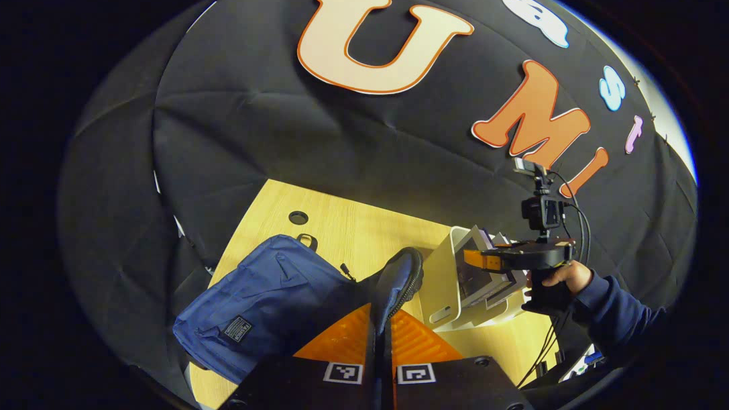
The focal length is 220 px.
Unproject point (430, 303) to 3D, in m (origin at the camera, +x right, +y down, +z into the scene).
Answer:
(0.154, 0.264, 0.442)

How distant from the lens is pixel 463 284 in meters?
0.40

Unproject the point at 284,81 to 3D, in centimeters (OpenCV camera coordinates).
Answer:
(-18.0, -31.4, 38.1)

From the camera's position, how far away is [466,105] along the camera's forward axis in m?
0.40

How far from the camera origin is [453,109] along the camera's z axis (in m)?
0.42

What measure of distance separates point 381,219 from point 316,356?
63.2 centimetres

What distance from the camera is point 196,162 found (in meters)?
0.48

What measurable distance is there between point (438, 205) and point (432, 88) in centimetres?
44.8

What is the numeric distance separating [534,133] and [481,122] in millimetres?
176

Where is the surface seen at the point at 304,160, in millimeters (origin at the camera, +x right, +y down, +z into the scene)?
(-173, -149, 595)

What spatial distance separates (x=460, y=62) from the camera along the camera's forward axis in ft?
1.04

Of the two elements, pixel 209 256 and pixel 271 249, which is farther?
pixel 209 256

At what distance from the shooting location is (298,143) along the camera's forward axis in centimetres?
54.0

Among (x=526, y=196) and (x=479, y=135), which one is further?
(x=526, y=196)

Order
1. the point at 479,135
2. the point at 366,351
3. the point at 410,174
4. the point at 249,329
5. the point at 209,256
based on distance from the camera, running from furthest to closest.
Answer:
the point at 209,256, the point at 410,174, the point at 479,135, the point at 249,329, the point at 366,351

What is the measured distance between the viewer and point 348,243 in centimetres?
57.6

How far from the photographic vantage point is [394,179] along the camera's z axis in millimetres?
629

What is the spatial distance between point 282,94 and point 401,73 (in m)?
0.27

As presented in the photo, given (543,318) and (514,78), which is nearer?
(514,78)

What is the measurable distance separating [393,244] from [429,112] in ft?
1.40

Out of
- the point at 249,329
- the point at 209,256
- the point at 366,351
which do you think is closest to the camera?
the point at 366,351

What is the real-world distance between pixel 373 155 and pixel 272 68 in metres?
0.37

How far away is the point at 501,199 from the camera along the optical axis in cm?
66.2
